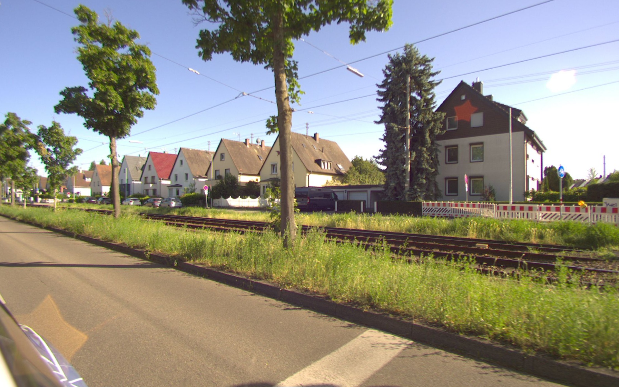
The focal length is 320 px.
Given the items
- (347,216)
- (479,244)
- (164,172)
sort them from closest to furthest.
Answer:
(479,244), (347,216), (164,172)

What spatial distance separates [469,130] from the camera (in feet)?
90.4

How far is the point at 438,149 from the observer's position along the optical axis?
2623 cm

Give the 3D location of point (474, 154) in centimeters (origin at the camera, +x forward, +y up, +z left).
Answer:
(2753, 315, -1452)

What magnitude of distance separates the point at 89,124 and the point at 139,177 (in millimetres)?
70108

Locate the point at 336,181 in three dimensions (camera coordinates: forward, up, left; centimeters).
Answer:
(4016, 128, -391)

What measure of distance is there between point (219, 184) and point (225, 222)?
24288 mm

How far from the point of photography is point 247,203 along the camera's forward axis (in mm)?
37844

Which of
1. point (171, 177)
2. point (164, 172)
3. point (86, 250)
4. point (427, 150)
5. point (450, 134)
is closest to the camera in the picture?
point (86, 250)

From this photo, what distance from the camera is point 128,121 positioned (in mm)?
13096

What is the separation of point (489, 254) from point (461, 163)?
21654mm

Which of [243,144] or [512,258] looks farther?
[243,144]

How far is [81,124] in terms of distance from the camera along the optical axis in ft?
46.2

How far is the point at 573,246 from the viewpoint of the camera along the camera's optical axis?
9.33 meters

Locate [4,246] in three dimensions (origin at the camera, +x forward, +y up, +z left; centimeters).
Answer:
(1000, -162, 932)

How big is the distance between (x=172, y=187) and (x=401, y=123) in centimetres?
4735

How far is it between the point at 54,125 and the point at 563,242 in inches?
998

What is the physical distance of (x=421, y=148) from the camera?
1026 inches

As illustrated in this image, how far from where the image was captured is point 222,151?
170 feet

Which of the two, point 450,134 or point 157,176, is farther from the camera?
point 157,176

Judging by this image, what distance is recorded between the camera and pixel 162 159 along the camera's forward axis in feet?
233

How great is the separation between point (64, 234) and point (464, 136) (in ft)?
93.4

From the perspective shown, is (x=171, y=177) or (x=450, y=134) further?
(x=171, y=177)
